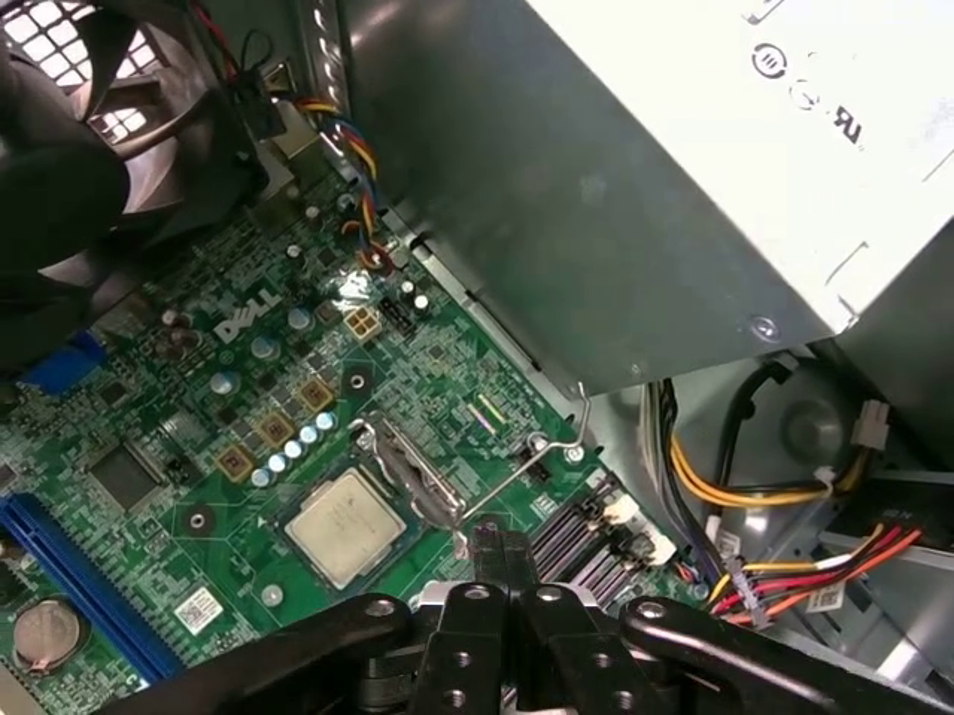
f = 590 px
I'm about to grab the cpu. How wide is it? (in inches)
1.3 inches

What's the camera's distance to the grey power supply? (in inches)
4.5 inches

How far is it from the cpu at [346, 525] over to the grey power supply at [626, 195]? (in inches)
6.0 inches

